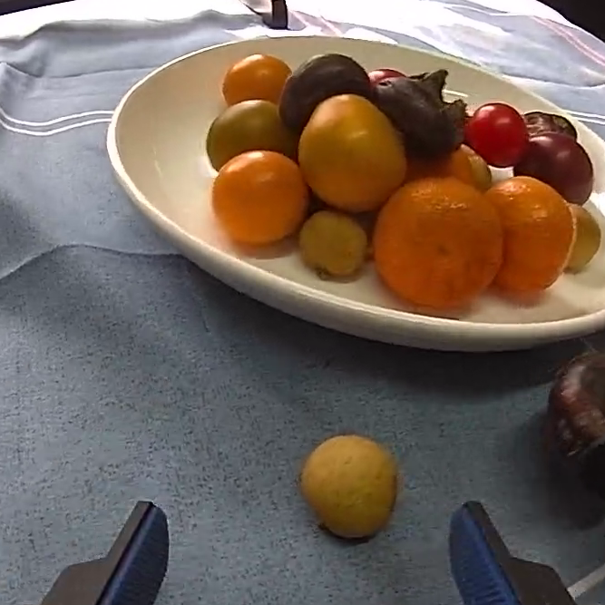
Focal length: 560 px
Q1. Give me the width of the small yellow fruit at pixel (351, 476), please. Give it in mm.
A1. About 24 mm.

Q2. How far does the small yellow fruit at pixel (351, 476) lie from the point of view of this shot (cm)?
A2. About 13.5 cm.

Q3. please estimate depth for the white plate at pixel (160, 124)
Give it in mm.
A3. About 234 mm.

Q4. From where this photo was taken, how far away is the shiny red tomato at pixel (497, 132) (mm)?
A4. About 227 mm.

